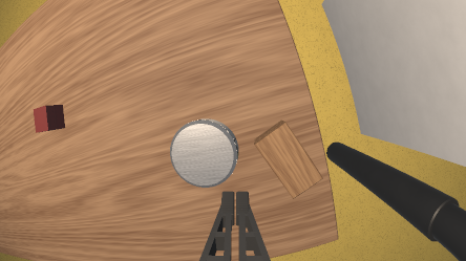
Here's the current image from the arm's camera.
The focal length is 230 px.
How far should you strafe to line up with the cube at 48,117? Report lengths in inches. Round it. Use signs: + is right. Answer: -12
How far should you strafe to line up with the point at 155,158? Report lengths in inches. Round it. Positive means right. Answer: -4
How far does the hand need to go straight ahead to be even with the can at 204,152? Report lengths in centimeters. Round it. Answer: 12
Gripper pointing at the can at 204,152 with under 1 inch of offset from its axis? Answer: No.
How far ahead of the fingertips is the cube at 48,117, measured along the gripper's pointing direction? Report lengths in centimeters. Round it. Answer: 16
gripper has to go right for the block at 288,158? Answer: Yes.
